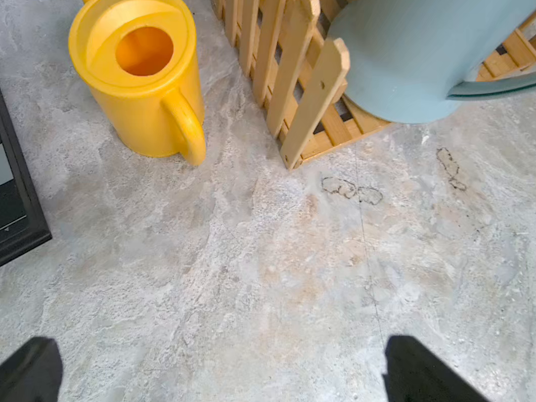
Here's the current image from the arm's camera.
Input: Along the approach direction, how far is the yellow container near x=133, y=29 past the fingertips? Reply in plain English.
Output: About 20.5 centimetres along the axis.
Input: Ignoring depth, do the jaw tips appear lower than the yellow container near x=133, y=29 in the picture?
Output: Yes.
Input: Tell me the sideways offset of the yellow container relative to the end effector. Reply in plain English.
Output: Roughly 6.5 centimetres to the left.
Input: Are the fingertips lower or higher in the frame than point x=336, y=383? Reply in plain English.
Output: In the frame, the fingertips appear higher than point x=336, y=383.
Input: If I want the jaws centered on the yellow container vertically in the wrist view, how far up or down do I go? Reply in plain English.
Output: 5.5 centimetres up in the wrist view.
